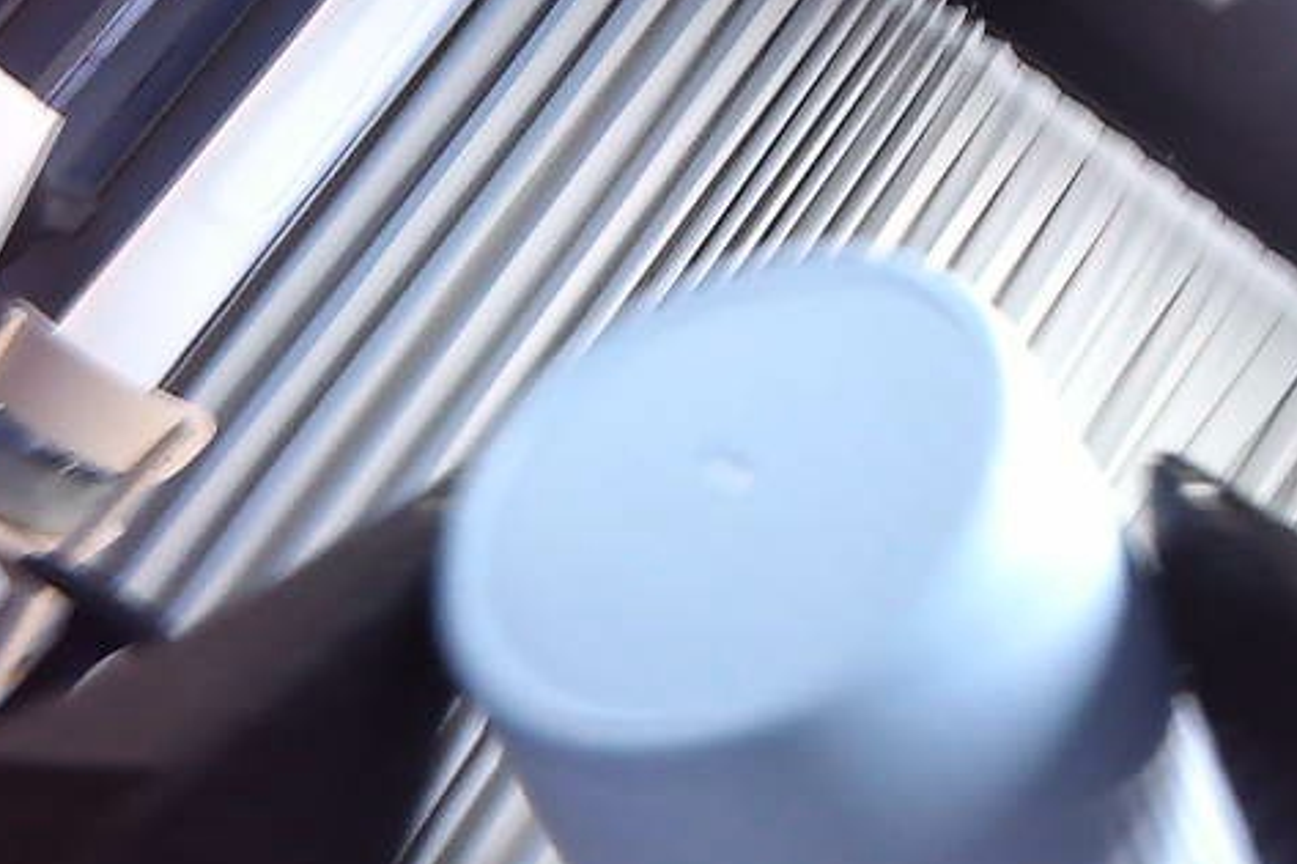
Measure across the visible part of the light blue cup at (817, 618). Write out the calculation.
Real size ≈ 5.4 cm
Opposite edges: (522, 776), (1093, 472)
Apparent size = √((1093 - 522)² + (776 - 472)²) = 647 px
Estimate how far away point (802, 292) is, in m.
0.116
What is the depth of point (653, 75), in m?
2.807
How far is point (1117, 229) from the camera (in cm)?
303.6
